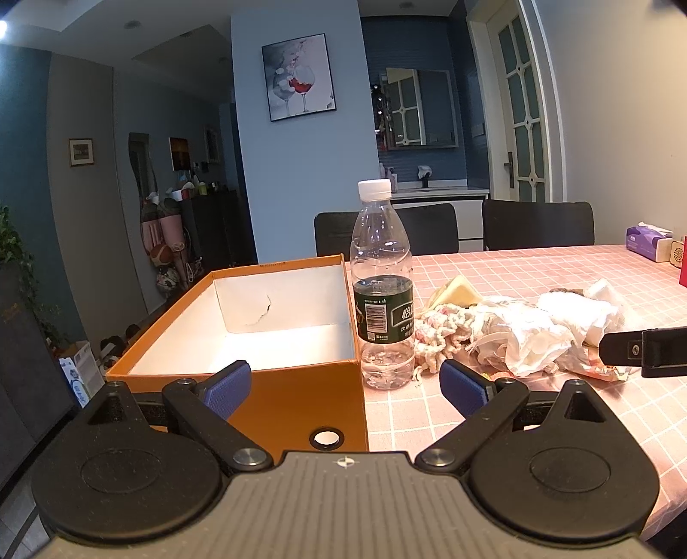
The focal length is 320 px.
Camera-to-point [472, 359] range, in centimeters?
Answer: 37.5
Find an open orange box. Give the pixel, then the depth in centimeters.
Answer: [297, 389], 20.9 cm
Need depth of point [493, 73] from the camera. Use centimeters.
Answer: 167.1
